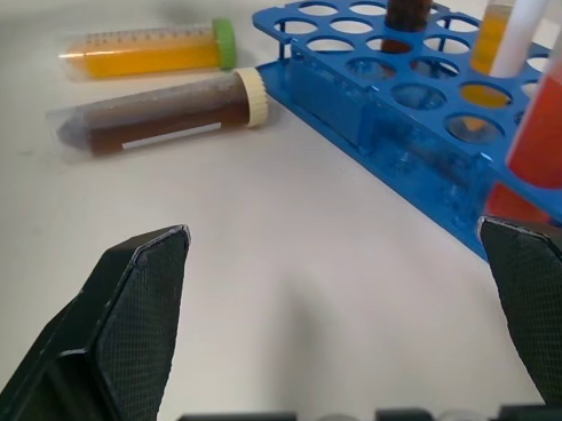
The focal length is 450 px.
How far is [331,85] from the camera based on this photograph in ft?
0.83

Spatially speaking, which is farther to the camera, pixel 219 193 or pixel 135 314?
pixel 219 193

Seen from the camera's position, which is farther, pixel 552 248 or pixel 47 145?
pixel 47 145

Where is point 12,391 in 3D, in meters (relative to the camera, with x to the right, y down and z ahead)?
(-0.033, 0.022, 0.055)

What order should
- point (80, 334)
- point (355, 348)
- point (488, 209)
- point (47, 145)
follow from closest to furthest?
point (80, 334) → point (355, 348) → point (488, 209) → point (47, 145)

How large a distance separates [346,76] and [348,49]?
3.3 cm

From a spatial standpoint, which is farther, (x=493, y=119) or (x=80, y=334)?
(x=493, y=119)

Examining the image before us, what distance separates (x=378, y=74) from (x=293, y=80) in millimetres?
57

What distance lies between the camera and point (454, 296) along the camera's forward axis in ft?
0.61

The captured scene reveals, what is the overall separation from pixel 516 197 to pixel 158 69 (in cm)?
24.2

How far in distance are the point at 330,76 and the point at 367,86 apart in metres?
0.03

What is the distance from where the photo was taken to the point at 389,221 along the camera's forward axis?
0.726 ft

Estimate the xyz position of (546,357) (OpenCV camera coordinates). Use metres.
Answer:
(0.046, 0.025, 0.074)

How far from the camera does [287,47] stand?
34.5 centimetres

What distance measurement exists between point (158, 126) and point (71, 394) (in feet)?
0.66

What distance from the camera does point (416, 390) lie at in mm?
154

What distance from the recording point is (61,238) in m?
0.20

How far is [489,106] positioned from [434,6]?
123 millimetres

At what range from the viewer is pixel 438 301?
0.604ft

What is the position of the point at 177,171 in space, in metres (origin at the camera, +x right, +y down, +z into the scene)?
(-0.054, -0.021, 0.241)

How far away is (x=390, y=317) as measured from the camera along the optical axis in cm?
17.8

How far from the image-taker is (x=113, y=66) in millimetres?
307

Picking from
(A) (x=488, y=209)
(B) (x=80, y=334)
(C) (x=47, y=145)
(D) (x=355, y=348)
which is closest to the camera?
(B) (x=80, y=334)
